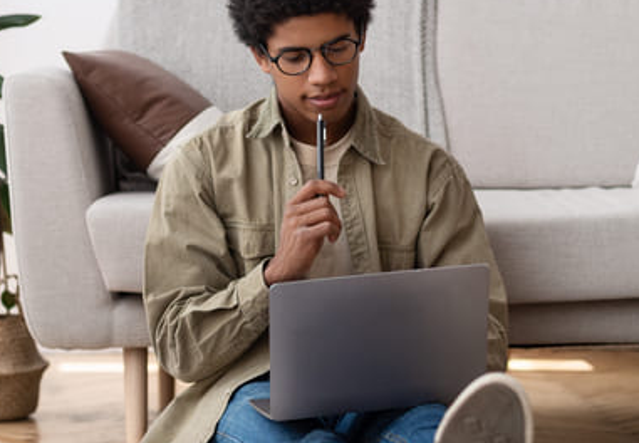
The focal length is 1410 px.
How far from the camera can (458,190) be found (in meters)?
2.20

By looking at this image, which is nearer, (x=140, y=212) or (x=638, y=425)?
(x=140, y=212)

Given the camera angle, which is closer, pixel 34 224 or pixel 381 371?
pixel 381 371

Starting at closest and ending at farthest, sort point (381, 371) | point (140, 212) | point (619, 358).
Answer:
point (381, 371) → point (140, 212) → point (619, 358)

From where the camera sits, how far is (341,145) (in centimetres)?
216

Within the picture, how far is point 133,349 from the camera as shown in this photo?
8.34 ft

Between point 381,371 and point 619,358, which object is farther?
point 619,358

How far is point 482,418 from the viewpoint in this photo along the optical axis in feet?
4.99

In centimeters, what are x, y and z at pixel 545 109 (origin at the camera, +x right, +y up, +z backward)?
(50, 25, -311)

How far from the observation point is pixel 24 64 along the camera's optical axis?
3.96 m

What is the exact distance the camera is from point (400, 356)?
6.19ft

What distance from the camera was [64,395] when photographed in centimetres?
340

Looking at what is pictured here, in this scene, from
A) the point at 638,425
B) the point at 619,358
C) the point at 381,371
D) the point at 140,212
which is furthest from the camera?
the point at 619,358

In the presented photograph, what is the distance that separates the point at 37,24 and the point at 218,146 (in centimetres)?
192

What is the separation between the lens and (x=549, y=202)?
8.83 feet

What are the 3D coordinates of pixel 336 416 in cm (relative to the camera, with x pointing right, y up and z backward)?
(2, -29, -207)

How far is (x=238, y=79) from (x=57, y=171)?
60 centimetres

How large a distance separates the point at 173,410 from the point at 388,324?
1.42 feet

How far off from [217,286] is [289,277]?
196 mm

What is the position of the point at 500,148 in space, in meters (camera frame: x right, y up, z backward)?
(0.40, 0.16, -3.09)

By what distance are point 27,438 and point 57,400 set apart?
456mm

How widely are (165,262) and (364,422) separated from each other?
377 millimetres

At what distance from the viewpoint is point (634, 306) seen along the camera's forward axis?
100 inches
